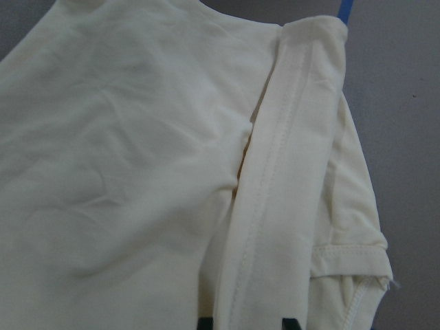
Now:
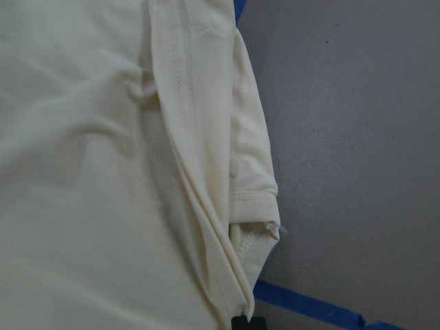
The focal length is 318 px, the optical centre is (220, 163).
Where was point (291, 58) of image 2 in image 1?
[384, 113]
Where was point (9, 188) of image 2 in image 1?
[154, 238]
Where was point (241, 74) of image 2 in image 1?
[345, 131]
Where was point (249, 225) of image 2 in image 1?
[359, 276]
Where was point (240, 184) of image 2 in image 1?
[351, 238]
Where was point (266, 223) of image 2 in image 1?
[380, 278]
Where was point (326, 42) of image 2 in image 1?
[415, 97]
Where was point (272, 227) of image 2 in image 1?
[385, 281]
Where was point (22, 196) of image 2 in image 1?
[165, 245]
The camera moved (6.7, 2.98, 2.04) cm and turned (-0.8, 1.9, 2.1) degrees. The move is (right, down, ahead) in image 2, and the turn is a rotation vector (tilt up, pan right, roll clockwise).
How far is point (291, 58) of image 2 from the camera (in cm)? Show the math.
Match in image 1: (384, 113)
Lens distortion: small
Corrected for the turn = (384, 113) rotated by (0.8, -1.9, -2.1) degrees = (369, 104)
Parallax in x = 369 - 291 = 78 px
Pixels from centre = 369 - 220 = 149 px
Depth = (focal length * move right - pixels from centre * move ahead) / parallax = (318 * 6.7 - 149 * 2.04) / 78 = (2130.6 - 303.96) / 78 = 1826.64 / 78 = 23.4 cm
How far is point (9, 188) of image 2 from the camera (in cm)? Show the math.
Match in image 1: (154, 238)
Lens distortion: small
Corrected for the turn = (154, 238) rotated by (0.8, -1.9, -2.1) degrees = (146, 236)
Parallax in x = 146 - 9 = 137 px
Pixels from centre = 146 - 220 = -74 px
Depth = (focal length * move right - pixels from centre * move ahead) / parallax = (318 * 6.7 - (-74) * 2.04) / 137 = (2130.6 - (-150.96)) / 137 = 2281.56 / 137 = 16.7 cm
